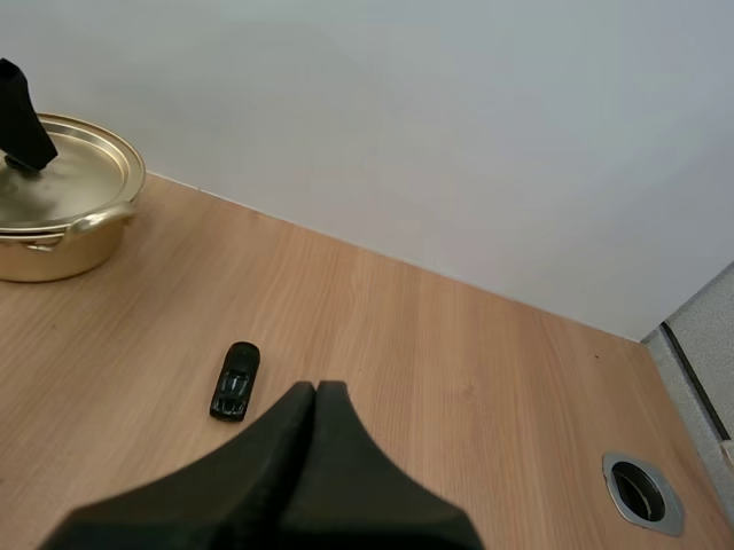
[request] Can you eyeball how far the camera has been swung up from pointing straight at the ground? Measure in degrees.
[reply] 50°
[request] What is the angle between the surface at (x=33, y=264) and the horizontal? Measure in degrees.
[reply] 79°
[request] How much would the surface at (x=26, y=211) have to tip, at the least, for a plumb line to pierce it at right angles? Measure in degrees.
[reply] 5°
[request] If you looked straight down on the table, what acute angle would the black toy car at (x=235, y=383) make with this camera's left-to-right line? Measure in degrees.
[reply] 87°
